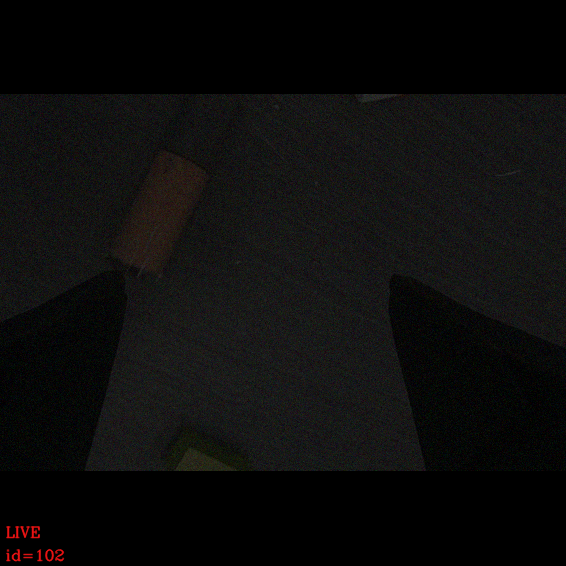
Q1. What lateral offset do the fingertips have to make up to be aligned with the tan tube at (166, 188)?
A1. Approximately 4.9 centimetres left.

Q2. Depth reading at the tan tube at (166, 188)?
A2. The tan tube at (166, 188) sits about 25.2 centimetres away.

